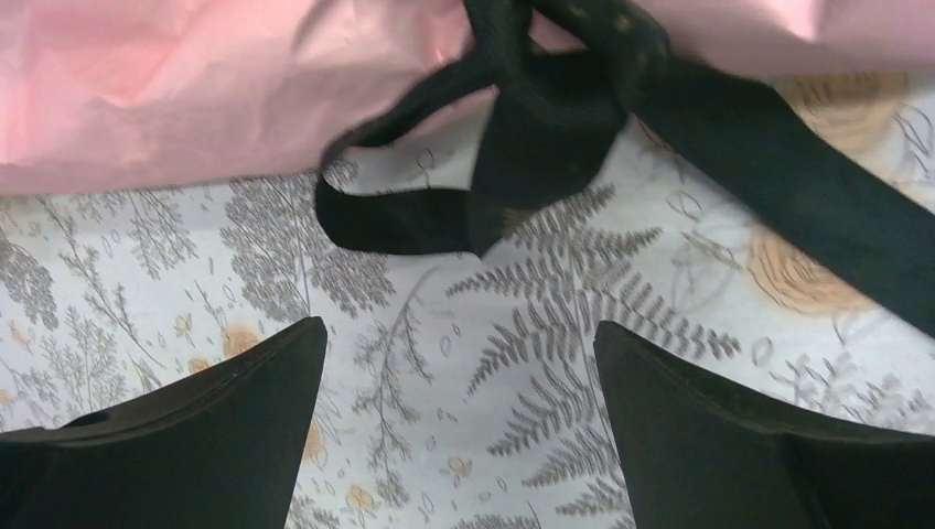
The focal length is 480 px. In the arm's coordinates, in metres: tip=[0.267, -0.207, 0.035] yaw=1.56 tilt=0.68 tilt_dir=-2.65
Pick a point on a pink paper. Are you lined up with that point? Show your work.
Pink paper: pixel (163, 93)
Spot straight below the gripper: (492, 300)
Gap right in the picture ≈ -0.072 m
Gap up in the picture ≈ 0.069 m
Picture right, in the arm's axes = (cos(yaw), sin(yaw)) = (cos(1.56), sin(1.56)) = (0.011, 1.000)
Picture up, in the arm's axes = (-sin(yaw), cos(yaw)) = (-1.000, 0.011)
Move = gap right × picture right + gap up × picture up = -0.072 × (0.011, 1.000) + 0.069 × (-1.000, 0.011) = (-0.070, -0.071) m
New position = tip + move = (0.267, -0.207) + (-0.070, -0.071) = (0.197, -0.278) m
Length of the move = √((-0.070)² + (-0.071)²) = 0.100 m
Lined up (within 0.02 m)? 0.100 ≥ 0.02, so no
